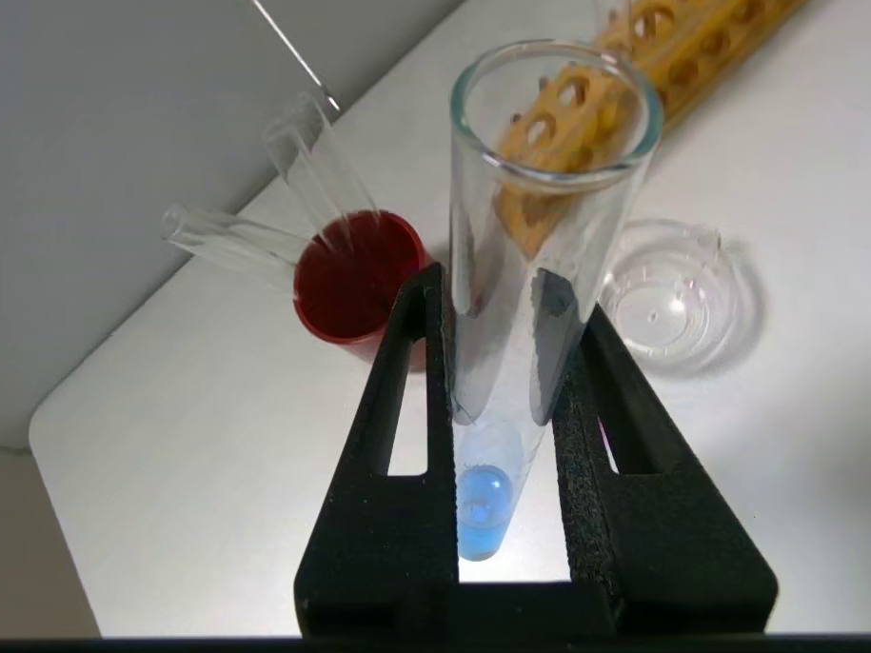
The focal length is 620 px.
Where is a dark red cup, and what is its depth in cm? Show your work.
Pixel: (354, 267)
Endpoints: (319, 338), (392, 213)
Span in the image = sqrt((392 - 319)^2 + (338 - 213)^2) = 145 px
Real span ≈ 8.2 cm
Distance from the camera = focal length * real span / span in the image = 620 * 8.2 / 145 = 35.1 cm
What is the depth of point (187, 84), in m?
0.426
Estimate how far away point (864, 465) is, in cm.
31.1
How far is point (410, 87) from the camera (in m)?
0.502
